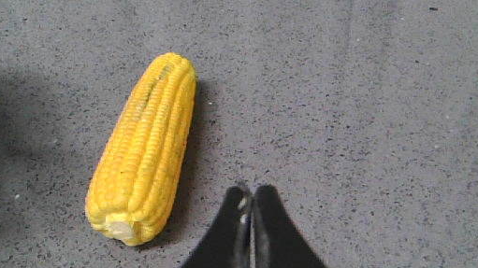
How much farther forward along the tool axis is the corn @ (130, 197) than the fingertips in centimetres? Estimated 11.8cm.
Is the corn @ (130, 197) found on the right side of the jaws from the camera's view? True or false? False.
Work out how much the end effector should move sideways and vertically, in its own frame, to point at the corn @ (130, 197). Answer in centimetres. It's 6.5cm left and 7.0cm down in the gripper's frame.
